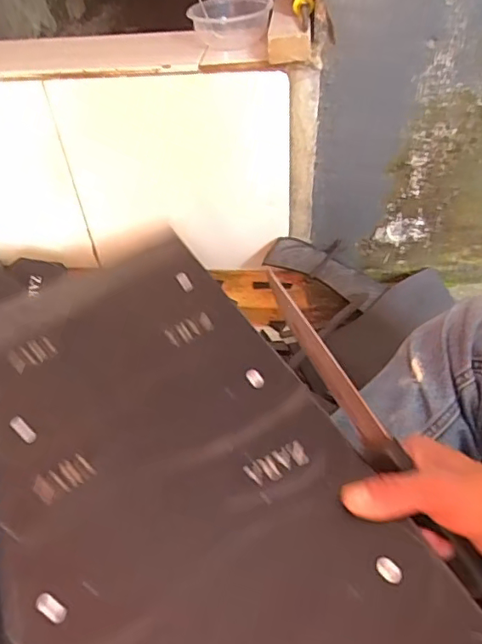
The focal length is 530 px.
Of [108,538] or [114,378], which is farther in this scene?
[114,378]

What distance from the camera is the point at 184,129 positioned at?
63.8 centimetres

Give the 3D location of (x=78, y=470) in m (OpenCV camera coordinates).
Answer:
(-0.132, 0.119, 0.430)

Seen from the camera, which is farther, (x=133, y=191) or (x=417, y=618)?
(x=133, y=191)

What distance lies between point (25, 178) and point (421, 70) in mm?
538

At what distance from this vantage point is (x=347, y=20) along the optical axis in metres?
0.563

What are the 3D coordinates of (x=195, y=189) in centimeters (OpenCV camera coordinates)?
(-6.3, -18.0, 70.0)

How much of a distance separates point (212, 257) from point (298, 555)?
0.508 meters

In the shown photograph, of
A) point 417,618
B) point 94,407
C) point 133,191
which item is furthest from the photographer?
point 133,191

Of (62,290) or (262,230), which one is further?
(262,230)

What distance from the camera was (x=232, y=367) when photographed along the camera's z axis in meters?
0.468

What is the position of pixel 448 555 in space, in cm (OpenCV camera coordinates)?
(13.7, 15.4, 36.7)

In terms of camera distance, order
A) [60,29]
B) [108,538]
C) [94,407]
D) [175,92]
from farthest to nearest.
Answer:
[60,29] → [175,92] → [94,407] → [108,538]

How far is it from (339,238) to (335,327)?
5.20 inches

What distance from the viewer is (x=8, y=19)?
5.146 feet

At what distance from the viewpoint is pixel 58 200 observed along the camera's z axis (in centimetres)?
74.8

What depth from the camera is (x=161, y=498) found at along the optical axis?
0.402 meters

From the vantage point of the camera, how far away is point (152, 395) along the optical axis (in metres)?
0.468

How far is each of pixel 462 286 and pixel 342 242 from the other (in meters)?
0.190

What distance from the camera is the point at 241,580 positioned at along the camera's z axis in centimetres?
34.5

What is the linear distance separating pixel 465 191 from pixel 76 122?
1.653 feet

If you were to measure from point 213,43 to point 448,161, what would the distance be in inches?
12.80

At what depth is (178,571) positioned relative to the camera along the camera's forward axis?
1.178 ft
